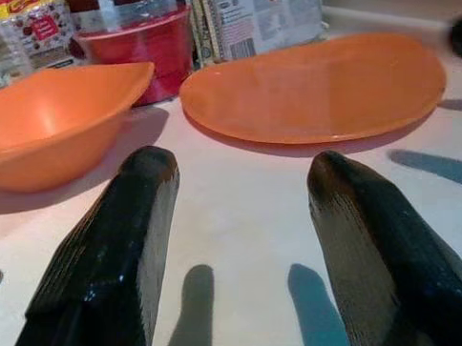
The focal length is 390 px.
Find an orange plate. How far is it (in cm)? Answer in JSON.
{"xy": [325, 73], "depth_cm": 38.6}
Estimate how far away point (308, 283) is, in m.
0.17
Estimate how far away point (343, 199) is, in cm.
8.0
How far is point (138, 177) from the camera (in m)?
0.08
